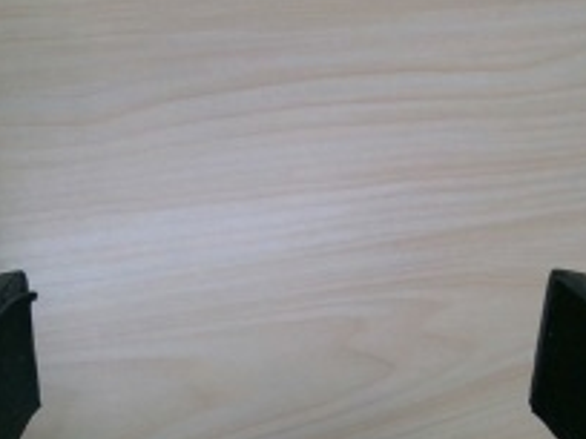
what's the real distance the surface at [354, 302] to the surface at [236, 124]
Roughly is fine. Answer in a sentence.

The surface at [354, 302] and the surface at [236, 124] are 93 millimeters apart.

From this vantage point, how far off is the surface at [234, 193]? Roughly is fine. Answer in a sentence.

The image puts the surface at [234, 193] at a depth of 269 millimeters.

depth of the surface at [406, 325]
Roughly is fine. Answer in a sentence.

The camera is separated from the surface at [406, 325] by 278 millimeters.

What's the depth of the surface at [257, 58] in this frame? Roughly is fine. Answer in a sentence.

The surface at [257, 58] is at a depth of 287 millimeters.

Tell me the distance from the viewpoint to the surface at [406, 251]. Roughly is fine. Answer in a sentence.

The camera is separated from the surface at [406, 251] by 287 millimeters.

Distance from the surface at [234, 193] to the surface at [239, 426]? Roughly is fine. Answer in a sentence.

The segment joining the surface at [239, 426] and the surface at [234, 193] has a length of 97 millimeters.

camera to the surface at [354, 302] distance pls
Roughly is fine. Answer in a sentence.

In camera coordinates, the surface at [354, 302] has a depth of 273 millimeters.

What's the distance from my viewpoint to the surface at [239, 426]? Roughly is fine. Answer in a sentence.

Looking through the camera, the surface at [239, 426] is about 245 millimeters away.

